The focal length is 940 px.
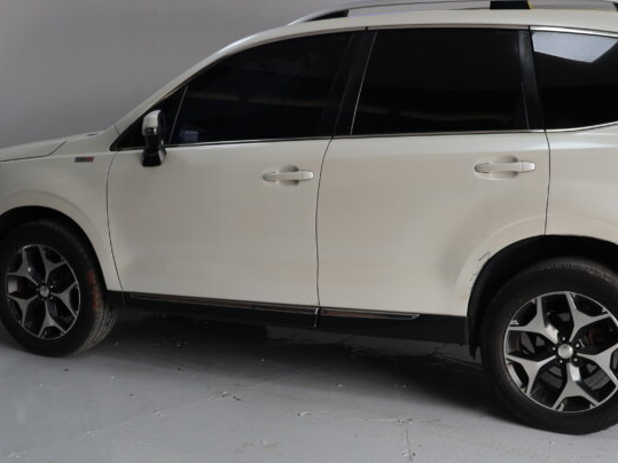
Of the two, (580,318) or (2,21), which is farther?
(2,21)

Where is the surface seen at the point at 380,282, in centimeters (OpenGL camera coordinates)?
(31, -22, -405)

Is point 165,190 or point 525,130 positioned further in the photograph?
point 165,190

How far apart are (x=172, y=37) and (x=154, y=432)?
4.14m

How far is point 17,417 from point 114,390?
1.57 feet

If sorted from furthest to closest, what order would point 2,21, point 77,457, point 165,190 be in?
point 2,21
point 165,190
point 77,457

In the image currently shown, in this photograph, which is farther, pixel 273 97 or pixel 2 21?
pixel 2 21

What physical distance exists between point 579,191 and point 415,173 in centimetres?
67

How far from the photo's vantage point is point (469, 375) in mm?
4619

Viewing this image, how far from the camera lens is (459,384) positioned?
450 centimetres

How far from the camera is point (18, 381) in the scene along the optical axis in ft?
15.2

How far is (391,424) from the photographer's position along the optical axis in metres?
4.02

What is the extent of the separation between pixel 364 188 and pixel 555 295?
35.7 inches

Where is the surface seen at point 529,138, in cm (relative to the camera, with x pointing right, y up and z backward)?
(89, 38, -378)

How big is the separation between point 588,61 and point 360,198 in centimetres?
109

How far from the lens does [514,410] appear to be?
12.9 feet

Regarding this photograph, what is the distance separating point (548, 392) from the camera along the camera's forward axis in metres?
3.89

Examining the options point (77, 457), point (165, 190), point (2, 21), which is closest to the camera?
point (77, 457)

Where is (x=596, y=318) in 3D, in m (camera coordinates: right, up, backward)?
(1.14, -0.34, -3.71)

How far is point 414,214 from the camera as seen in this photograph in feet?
12.9

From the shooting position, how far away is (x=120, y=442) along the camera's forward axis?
12.6 feet

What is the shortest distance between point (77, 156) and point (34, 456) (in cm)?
165

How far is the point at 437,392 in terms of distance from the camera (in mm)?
4391
